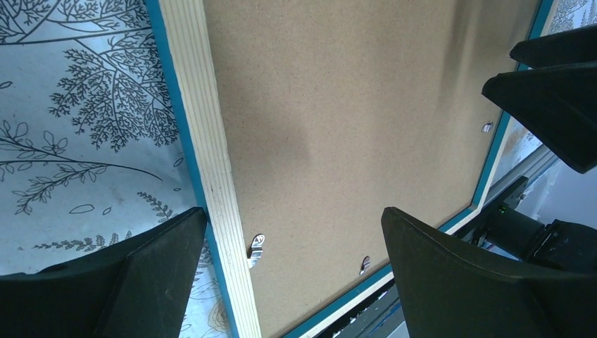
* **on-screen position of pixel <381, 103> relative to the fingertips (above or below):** above
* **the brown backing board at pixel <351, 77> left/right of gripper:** right
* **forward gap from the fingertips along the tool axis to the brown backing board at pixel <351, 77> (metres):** 0.072
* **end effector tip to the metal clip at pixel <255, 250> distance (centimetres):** 5.5
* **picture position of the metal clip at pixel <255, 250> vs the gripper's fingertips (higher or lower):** lower
